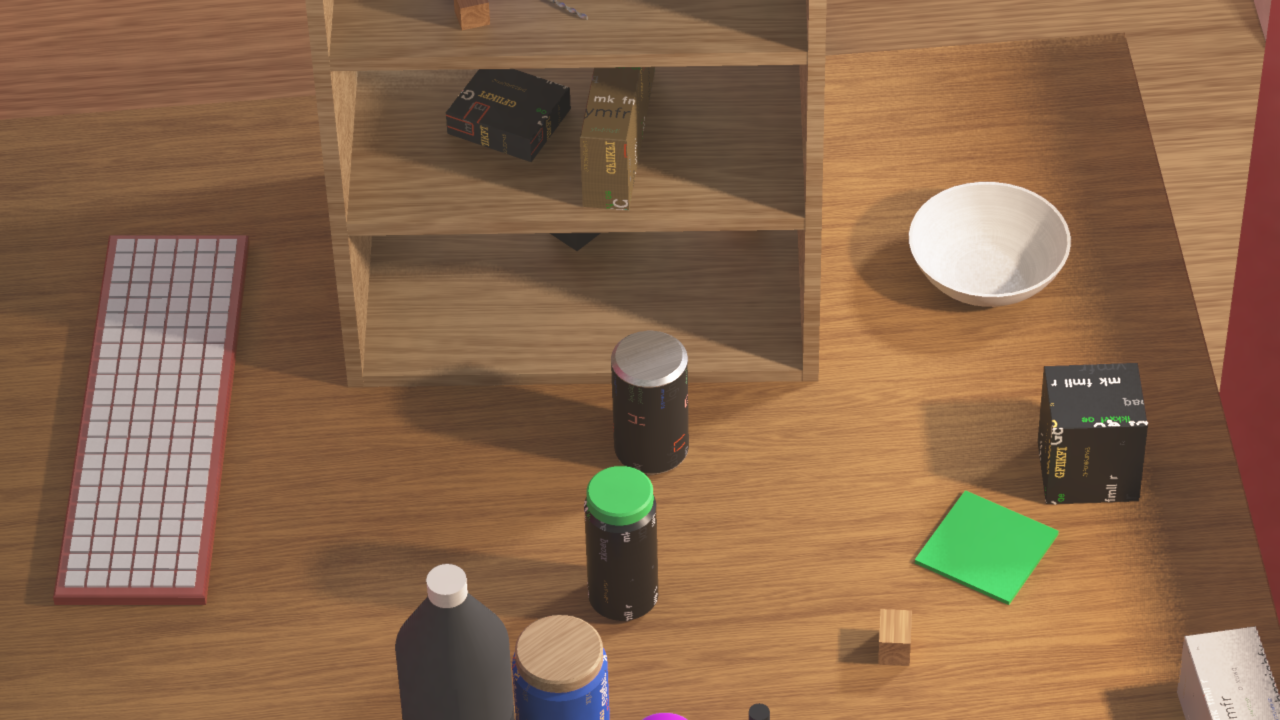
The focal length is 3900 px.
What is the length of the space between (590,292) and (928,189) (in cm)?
34.6

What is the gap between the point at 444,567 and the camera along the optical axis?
9.691 ft

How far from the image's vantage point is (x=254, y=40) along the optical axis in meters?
5.122

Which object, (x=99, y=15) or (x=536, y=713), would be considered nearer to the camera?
(x=536, y=713)

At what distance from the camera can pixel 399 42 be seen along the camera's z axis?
10.567ft

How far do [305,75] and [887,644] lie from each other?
2.022 m

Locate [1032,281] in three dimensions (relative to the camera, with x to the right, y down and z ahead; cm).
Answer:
(35.9, -7.2, 356.5)

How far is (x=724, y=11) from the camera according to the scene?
127.51 inches

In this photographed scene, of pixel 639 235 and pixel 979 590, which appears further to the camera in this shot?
pixel 639 235

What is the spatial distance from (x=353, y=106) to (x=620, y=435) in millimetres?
374

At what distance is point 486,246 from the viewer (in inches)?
141.76

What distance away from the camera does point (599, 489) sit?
322.8 cm

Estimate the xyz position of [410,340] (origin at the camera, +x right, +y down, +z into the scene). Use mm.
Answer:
(-207, -18, 3522)

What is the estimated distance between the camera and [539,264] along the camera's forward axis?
141.09 inches

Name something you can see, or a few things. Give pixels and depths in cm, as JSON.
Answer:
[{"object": "block", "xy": [895, 637], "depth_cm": 325.8}, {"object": "jar", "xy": [560, 671], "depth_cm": 308.5}]

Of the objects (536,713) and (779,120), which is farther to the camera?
(779,120)

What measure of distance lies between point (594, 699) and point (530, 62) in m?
0.529

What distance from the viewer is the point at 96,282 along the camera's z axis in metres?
3.599
